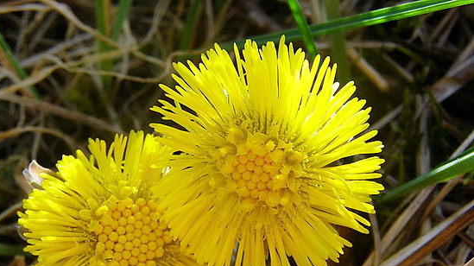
What's the z-distance of the yellow flower at pixel column 266, row 161 from the camera? (in m) Round it. Digits only.
0.09

Say how far the yellow flower at pixel column 266, row 161 is from the thin green leaf at pixel column 433, row 176. (in m) Round it. Digits only.
0.02

